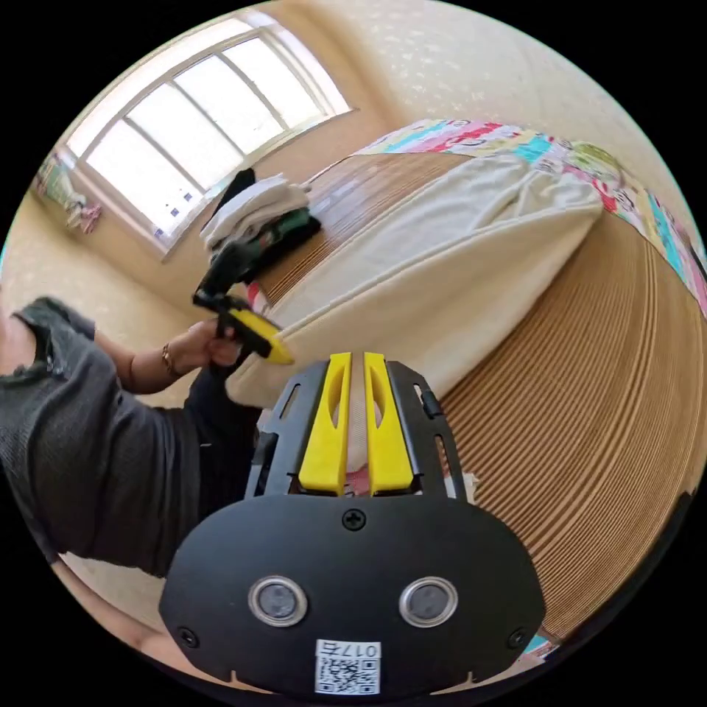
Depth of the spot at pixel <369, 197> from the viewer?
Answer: 614 millimetres
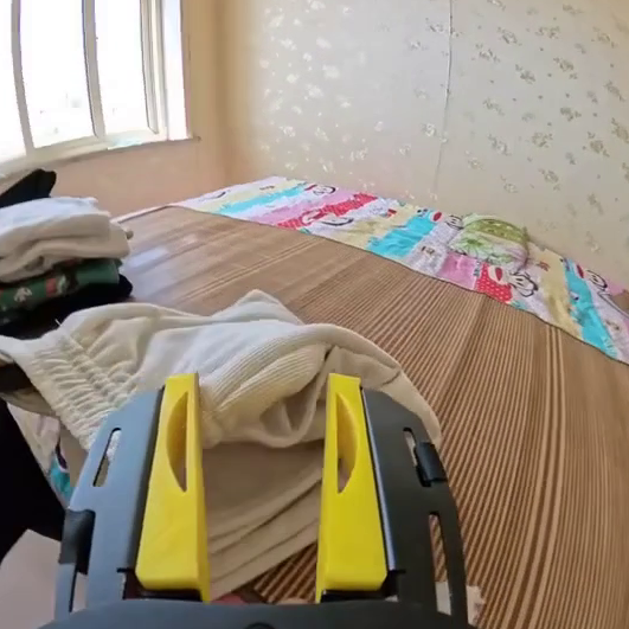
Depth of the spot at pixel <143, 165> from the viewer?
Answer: 1790 millimetres
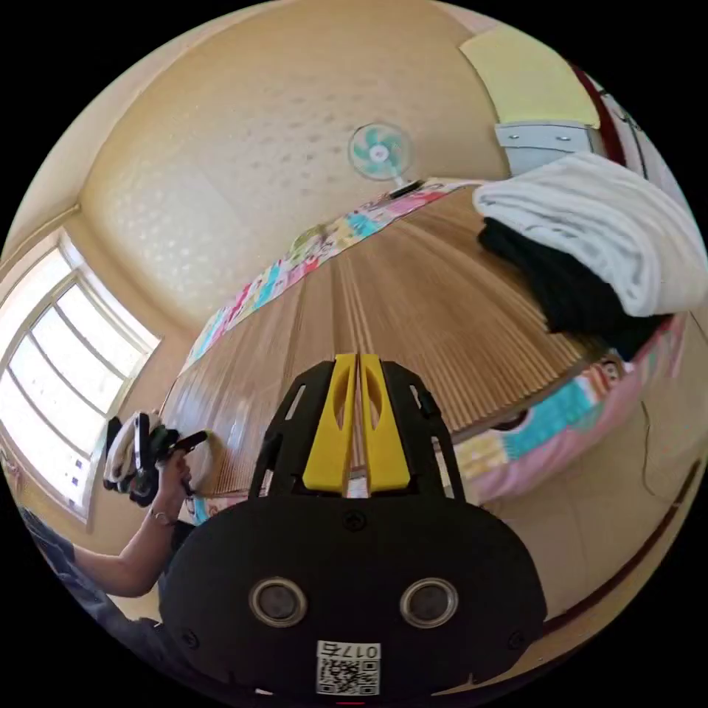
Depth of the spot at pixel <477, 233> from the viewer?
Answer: 452 millimetres
